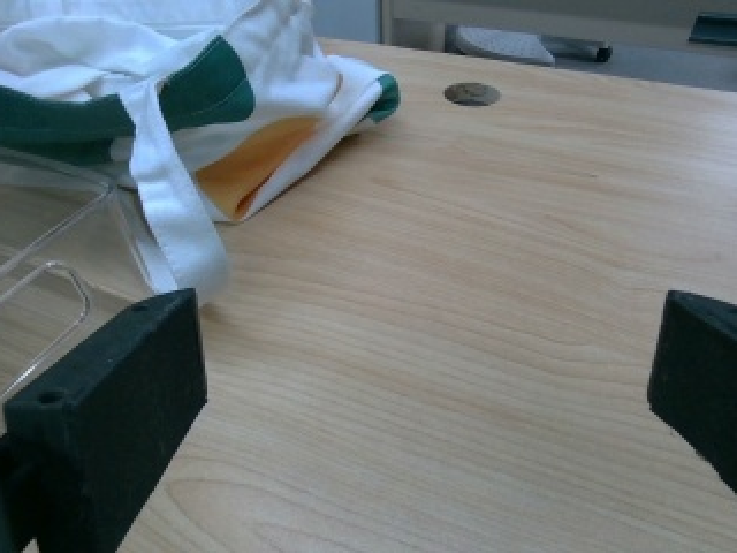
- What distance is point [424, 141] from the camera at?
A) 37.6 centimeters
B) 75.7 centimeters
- A)
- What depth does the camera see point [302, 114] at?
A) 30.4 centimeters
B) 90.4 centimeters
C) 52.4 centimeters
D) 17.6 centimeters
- A)
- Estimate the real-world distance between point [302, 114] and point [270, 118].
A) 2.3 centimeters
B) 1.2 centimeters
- A)
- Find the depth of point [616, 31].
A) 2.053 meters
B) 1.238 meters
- B)
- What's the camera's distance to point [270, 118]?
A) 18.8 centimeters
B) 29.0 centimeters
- B)
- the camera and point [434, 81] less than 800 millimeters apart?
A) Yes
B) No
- A)
